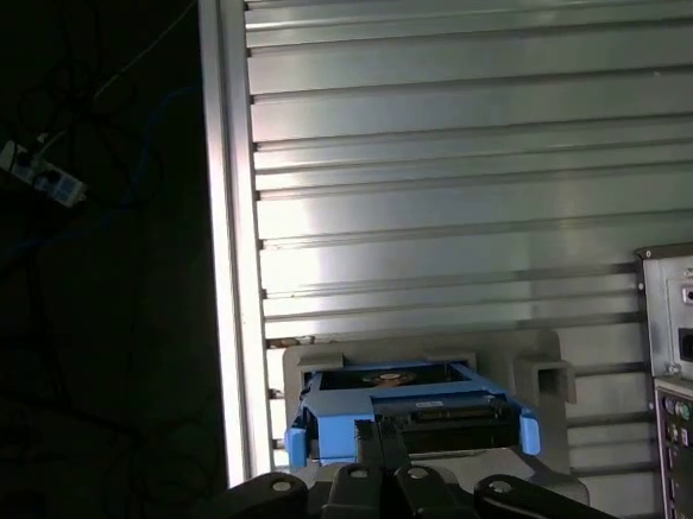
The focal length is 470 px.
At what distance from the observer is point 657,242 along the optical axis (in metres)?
0.38

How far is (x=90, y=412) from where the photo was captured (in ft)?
3.80

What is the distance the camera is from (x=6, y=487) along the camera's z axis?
1.15m

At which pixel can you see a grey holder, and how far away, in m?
(541, 371), 0.347 m

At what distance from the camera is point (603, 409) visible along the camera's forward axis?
0.37m

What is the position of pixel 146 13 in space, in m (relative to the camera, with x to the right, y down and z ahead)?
(-0.528, -0.651, 1.228)

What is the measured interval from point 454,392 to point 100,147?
1225 millimetres

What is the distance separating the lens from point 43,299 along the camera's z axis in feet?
3.82

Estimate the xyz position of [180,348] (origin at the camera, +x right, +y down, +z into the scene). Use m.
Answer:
(-0.419, 0.224, 1.172)

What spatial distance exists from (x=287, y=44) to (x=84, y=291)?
1.03 metres

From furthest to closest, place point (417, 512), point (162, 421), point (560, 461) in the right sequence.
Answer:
point (162, 421), point (560, 461), point (417, 512)

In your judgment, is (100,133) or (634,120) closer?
(634,120)

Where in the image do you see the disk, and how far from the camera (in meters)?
(434,411), 0.224 meters

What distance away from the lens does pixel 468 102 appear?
381mm

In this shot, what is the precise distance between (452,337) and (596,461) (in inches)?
5.94

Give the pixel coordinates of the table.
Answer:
(458,151)

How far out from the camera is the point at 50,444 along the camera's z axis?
115.3cm

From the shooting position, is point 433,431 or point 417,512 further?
point 433,431

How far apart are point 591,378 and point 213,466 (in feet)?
3.42

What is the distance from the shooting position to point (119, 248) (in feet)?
3.87
